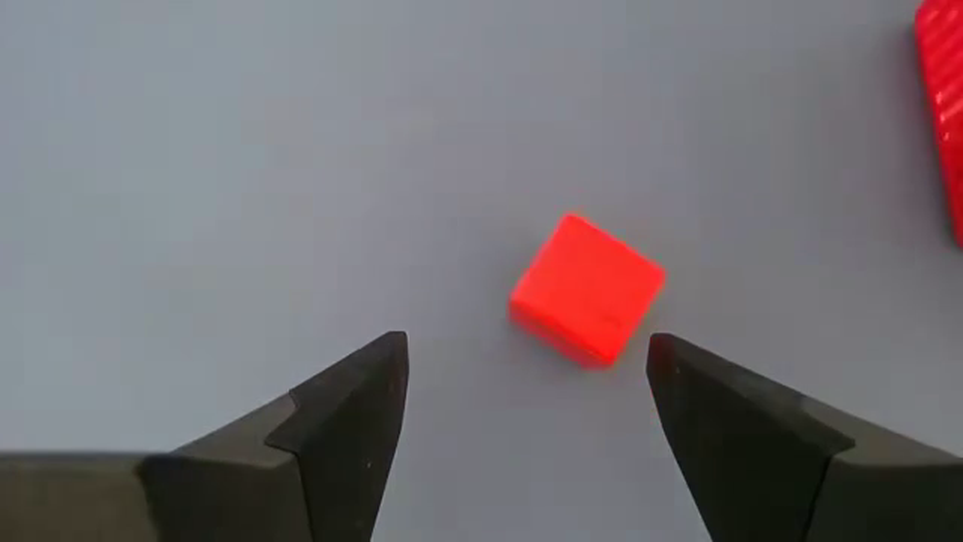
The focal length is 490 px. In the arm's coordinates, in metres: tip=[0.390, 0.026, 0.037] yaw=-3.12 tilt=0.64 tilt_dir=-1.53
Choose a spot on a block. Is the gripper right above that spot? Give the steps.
Block: at (590, 285)
Spot straight below the gripper: (519, 380)
Gap right in the picture ≈ 0.019 m
Gap up in the picture ≈ 0.024 m
Picture right, in the arm's axes = (cos(yaw), sin(yaw)) = (cos(-3.12), sin(-3.12)) = (-1.000, -0.022)
Picture up, in the arm's axes = (-sin(yaw), cos(yaw)) = (0.022, -1.000)
Move = gap right * picture right + gap up * picture up = 0.019 * (-1.000, -0.022) + 0.024 * (0.022, -1.000) = (-0.018, -0.024) m
New position = tip + move = (0.390, 0.026) + (-0.018, -0.024) = (0.372, 0.002) m
Distance to move = sqrt((-0.018)^2 + (-0.024)^2) = 0.030 m
Lined up (within 0.02 m)? 0.030 >= 0.02, so no
